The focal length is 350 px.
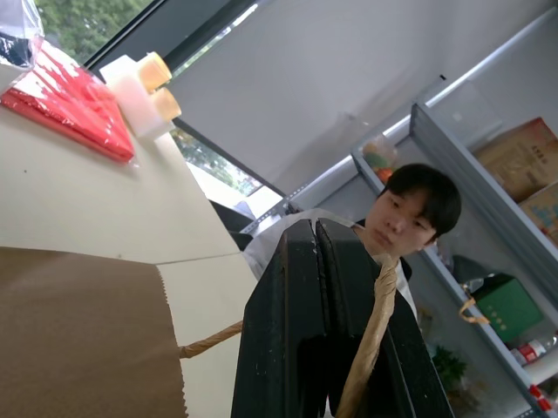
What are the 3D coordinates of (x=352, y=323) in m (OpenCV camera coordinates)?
(0.012, 0.019, 0.058)

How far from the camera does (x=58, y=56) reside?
1.626 feet

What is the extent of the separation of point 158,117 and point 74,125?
7.96 inches

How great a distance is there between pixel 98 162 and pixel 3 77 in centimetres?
18.7

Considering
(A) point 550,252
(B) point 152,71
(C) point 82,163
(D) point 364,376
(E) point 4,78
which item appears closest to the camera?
(D) point 364,376

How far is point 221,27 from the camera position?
0.980m

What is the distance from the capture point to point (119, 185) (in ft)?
1.605

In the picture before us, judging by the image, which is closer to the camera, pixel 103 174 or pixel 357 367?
pixel 357 367

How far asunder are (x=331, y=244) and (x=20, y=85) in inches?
17.77

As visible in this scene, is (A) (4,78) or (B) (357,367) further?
(A) (4,78)

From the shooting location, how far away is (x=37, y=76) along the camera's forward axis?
0.421m

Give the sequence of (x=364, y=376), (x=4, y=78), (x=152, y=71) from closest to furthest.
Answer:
(x=364, y=376)
(x=4, y=78)
(x=152, y=71)

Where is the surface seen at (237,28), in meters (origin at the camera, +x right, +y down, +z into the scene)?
(-0.122, -0.538, 1.008)

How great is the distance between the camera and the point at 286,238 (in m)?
0.079

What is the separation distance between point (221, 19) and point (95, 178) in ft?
2.390

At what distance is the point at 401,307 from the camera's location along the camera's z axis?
0.063 metres

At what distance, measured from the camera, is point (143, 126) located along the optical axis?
61.2 centimetres

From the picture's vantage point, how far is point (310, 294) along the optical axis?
63 mm

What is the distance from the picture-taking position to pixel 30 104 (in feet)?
1.268

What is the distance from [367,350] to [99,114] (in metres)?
0.542

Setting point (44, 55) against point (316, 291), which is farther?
point (44, 55)

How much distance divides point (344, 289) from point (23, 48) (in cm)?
38.5

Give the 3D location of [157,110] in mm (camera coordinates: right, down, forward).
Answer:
(-220, -181, 620)
